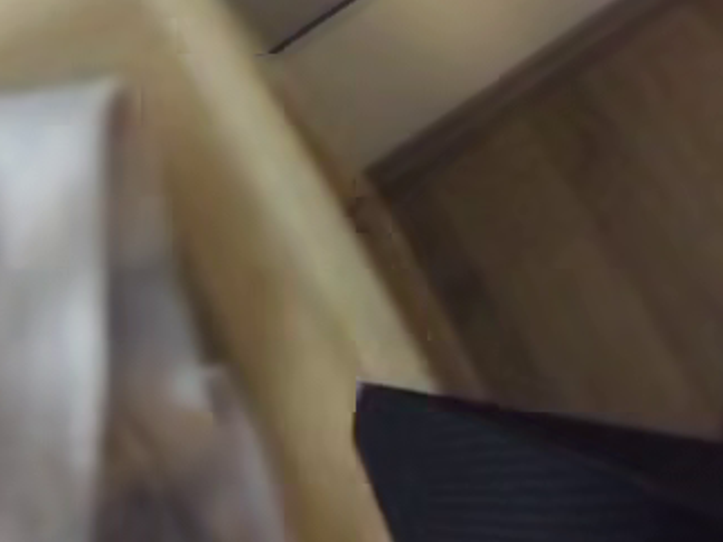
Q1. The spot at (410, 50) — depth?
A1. 0.649 meters

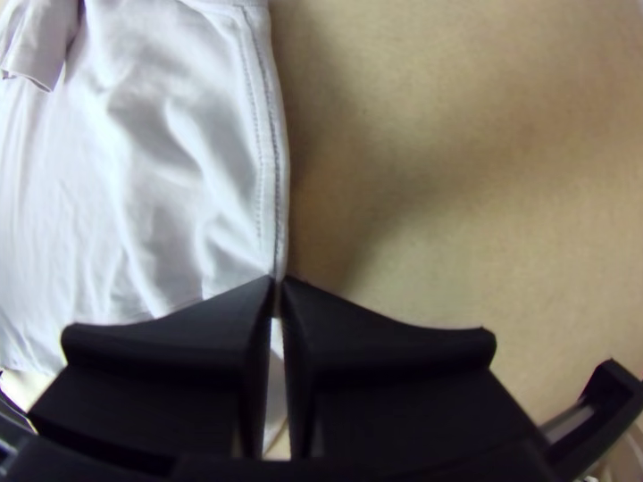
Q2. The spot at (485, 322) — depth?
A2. 0.140 meters

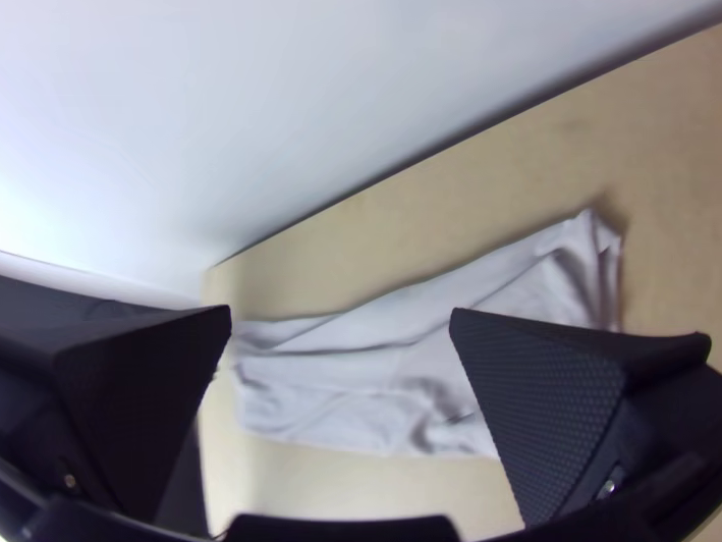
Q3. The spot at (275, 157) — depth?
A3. 0.433 meters

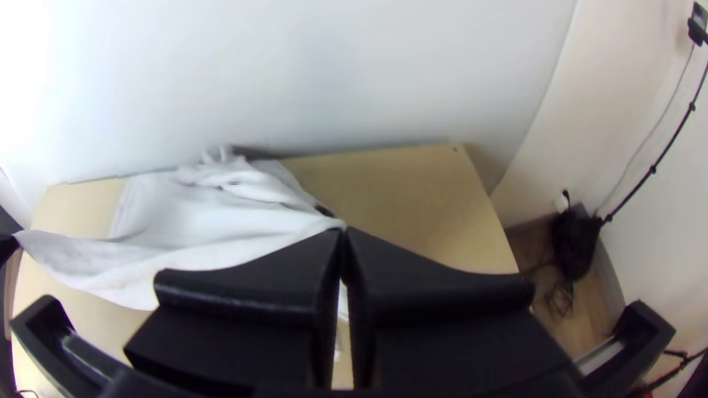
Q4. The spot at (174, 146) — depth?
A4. 0.464 meters

